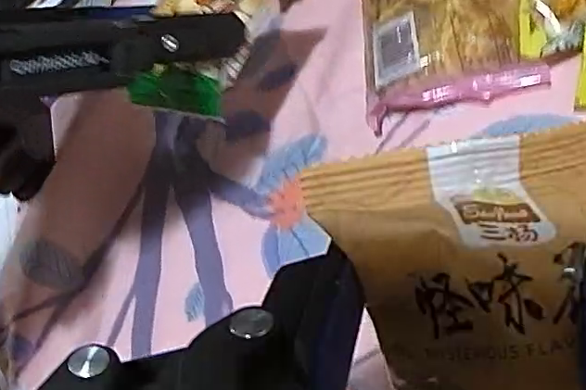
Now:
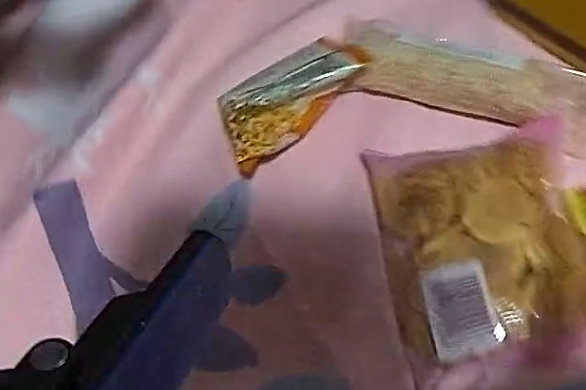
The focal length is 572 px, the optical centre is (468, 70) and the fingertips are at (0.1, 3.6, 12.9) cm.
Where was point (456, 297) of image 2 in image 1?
[392, 41]
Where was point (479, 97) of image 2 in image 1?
out of view
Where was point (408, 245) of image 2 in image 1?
[372, 18]
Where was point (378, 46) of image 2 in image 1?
out of view
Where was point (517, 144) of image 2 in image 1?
out of view
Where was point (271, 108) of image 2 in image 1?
out of view
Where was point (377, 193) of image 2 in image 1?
out of view
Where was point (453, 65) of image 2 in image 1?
out of view
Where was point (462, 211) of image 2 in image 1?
out of view
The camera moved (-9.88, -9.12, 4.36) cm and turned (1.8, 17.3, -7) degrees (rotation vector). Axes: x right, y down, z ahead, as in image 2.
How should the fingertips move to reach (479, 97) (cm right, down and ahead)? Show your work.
Match in image 1: out of view, so can't triangulate
Depth ~ 25.0 cm
Right of the camera = (x - centre x) * depth / focal length = (479 - 468) * 25.0 / 572 = 0.5 cm
Down from the camera = (y - centre y) * depth / focal length = (97 - 70) * 25.0 / 572 = 1.2 cm
From the fingertips = (right, down, depth) - fingertips = (0.5, 1.2, 25.0) - (0.1, 3.6, 12.9) = (0.4, -2.4, 12.1) cm
Is that point where the fingertips would close? no
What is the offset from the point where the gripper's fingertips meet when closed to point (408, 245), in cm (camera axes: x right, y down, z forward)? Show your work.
Match in image 1: (372, 18)
Lens distortion: small
With the camera's turn undone = (372, 18) rotated by (-1.8, -17.3, 7) degrees = (187, 8)
Shift in y = 8 - 245 = -237 px
Pixels from centre = 8 - 70 = -62 px
Depth = (focal length * move down - pixels from centre * move ahead) / shift = (572 * (-9.12) - (-62) * 4.36) / (-237) = (-5216.64 - (-270.32)) / (-237) = -4946.32 / (-237) = 20.9 cm
Right of the camera ~ -2.3 cm
Down from the camera ~ 6.6 cm
From the fingertips = (right, down, depth) - fingertips = (-2.3, 6.6, 20.9) - (0.1, 3.6, 12.9) = (-2.4, 3.0, 8.0) cm
Is that point where the fingertips would close? no
